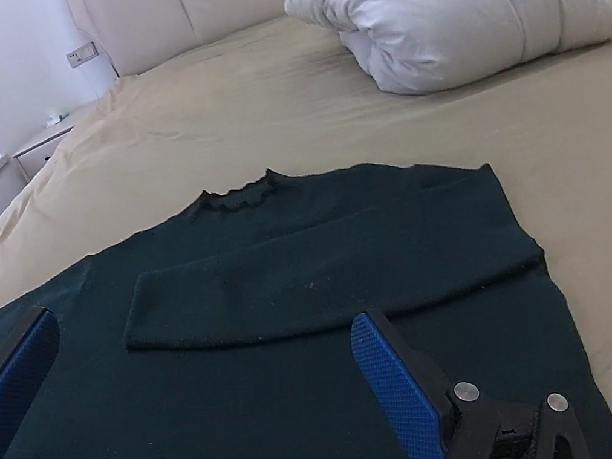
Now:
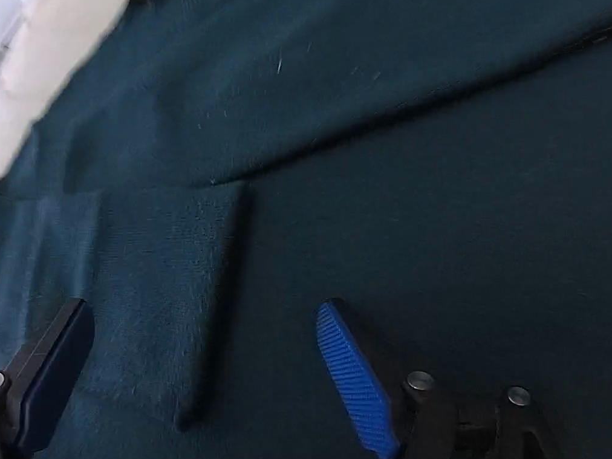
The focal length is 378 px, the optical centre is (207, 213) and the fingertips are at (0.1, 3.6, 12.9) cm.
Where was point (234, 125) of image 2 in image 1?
[278, 310]
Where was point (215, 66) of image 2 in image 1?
[269, 273]
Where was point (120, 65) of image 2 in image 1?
[185, 246]
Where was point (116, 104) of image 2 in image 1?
[189, 275]
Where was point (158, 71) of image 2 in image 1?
[223, 265]
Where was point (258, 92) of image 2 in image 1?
[295, 296]
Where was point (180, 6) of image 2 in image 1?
[242, 223]
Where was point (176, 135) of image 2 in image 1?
[240, 308]
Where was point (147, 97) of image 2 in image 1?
[214, 279]
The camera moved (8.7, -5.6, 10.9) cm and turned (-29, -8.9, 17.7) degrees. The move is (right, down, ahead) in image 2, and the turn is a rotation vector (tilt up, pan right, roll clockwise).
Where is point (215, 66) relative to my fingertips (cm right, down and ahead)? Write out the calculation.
In image 1: (269, 273)
Lens distortion: small
With the camera's turn undone = (269, 273) rotated by (29, 8.9, -17.7) degrees = (323, 42)
Disparity in x = 323 - 215 = 108 px
Pixels from centre = 323 - 207 = 116 px
Depth = (focal length × move right - pixels from centre × move ahead) / disparity = (378 × 8.7 - 116 × 10.9) / 108 = (3288.6 - 1264.4) / 108 = 2024.2 / 108 = 18.7 cm
Right of the camera ≈ 0.4 cm
Down from the camera ≈ -7.7 cm
Offset = (right, down, depth) - fingertips = (0.4, -7.7, 18.7) - (0.1, 3.6, 12.9) = (0.3, -11.3, 5.8) cm
Is that point where the fingertips would close? no
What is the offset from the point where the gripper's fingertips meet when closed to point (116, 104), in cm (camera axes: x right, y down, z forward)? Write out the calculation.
In image 1: (189, 275)
Lens distortion: small
With the camera's turn undone = (189, 275) rotated by (29, 8.9, -17.7) degrees = (238, 73)
Disparity in x = 238 - 116 = 122 px
Pixels from centre = 238 - 207 = 31 px
Depth = (focal length × move right - pixels from centre × move ahead) / disparity = (378 × 8.7 - 31 × 10.9) / 122 = (3288.6 - 337.9) / 122 = 2950.7 / 122 = 24.2 cm
Right of the camera ≈ -6.1 cm
Down from the camera ≈ -7.3 cm
Offset = (right, down, depth) - fingertips = (-6.1, -7.3, 24.2) - (0.1, 3.6, 12.9) = (-6.2, -10.9, 11.3) cm
Is that point where the fingertips would close? no
